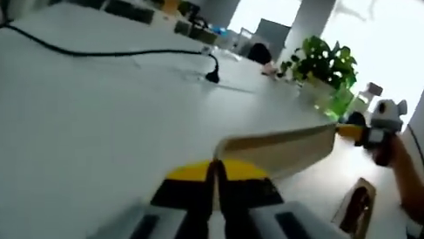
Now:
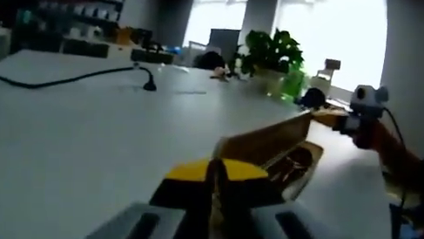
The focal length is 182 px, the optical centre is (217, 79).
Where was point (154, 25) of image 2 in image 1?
[203, 2]
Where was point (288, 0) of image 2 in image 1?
[343, 10]
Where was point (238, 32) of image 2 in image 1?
[288, 29]
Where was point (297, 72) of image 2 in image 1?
[347, 92]
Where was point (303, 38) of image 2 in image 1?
hidden
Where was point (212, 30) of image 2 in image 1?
[262, 21]
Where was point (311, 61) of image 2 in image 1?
hidden
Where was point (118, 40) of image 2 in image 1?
[165, 8]
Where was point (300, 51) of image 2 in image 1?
[355, 72]
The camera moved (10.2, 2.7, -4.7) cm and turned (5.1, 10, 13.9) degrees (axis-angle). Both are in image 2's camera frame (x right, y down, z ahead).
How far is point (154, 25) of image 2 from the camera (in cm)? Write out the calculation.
Same point in image 1: (203, 2)
Lens distortion: too large to triangulate
Depth ≈ 495.8 cm
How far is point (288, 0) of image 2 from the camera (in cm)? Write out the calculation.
Same point in image 1: (343, 10)
Lens distortion: too large to triangulate
Depth ≈ 255.9 cm
